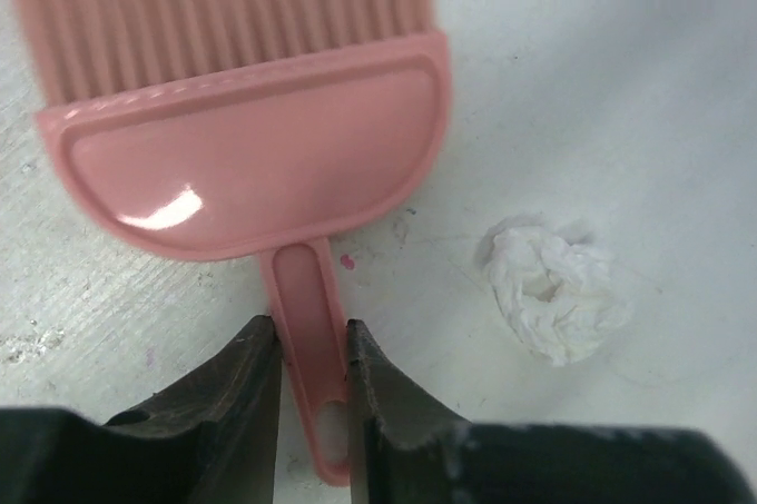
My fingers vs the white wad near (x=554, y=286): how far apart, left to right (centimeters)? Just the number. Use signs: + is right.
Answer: 8.1
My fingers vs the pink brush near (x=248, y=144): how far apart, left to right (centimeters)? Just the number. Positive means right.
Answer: -1.8
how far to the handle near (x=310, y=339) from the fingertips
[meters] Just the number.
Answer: 0.004
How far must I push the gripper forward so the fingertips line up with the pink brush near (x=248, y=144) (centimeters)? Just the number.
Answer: 3.6
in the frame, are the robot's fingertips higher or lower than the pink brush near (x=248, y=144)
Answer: lower
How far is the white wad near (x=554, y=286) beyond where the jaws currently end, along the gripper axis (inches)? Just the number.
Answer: 0.7
